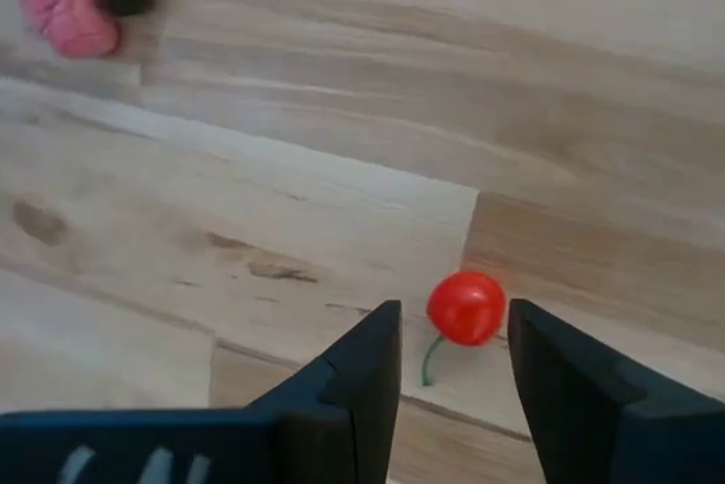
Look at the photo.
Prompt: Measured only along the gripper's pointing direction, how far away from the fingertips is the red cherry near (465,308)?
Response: ~3.5 centimetres

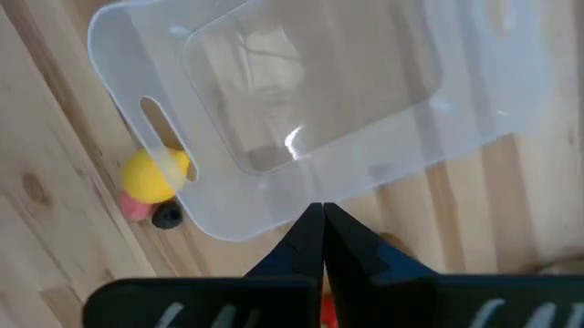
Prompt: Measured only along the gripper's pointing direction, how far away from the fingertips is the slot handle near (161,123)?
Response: ~14.1 centimetres

